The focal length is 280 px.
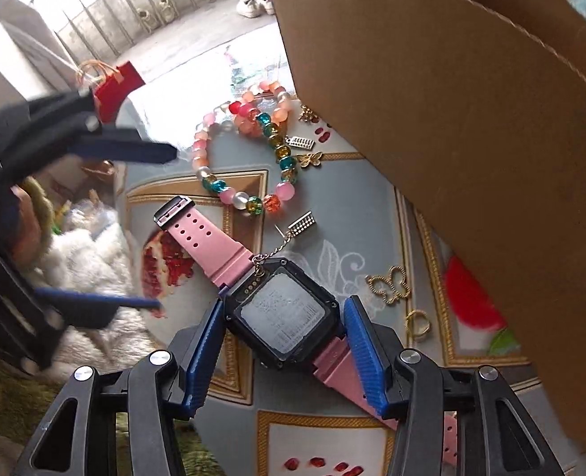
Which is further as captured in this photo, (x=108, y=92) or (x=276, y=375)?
(x=108, y=92)

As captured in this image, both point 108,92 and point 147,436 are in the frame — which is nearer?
point 147,436

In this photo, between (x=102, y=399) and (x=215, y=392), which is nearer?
(x=102, y=399)

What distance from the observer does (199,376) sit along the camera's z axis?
0.237ft

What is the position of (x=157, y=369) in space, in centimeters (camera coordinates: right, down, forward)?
(-3.8, 3.7, 6.5)

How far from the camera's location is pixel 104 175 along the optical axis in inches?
35.04

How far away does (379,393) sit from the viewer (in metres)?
0.066

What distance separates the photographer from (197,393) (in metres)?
0.067

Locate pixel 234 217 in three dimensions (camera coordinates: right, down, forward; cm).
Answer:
(-3.9, -1.3, 18.1)

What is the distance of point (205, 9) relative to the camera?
1.519 m

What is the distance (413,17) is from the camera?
0.067 metres

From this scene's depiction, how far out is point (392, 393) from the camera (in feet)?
0.209

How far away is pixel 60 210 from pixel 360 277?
48.75 inches

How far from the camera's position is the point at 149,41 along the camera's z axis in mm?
1469

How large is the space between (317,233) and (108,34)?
8.179ft
